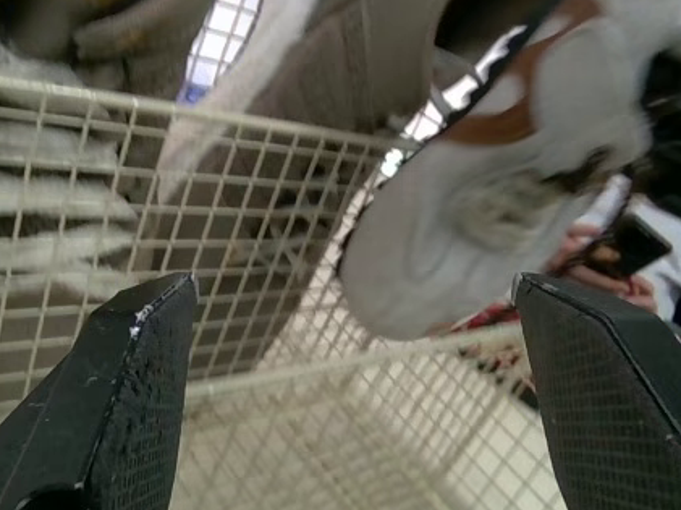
> Camera-to-point at (x=125, y=49) range?
6.6 inches
> Let me know the depth of the point at (x=359, y=191).
10.6 inches
> Give me the difference in range between the point at (x=248, y=67) and the point at (x=562, y=39), the first being farther.
2.1 inches
> From where this photo was taken, how far away is the point at (x=316, y=4)?
9.3 inches
> What is the direct line distance between the point at (x=359, y=191) and the point at (x=316, y=4)?
3.0 inches
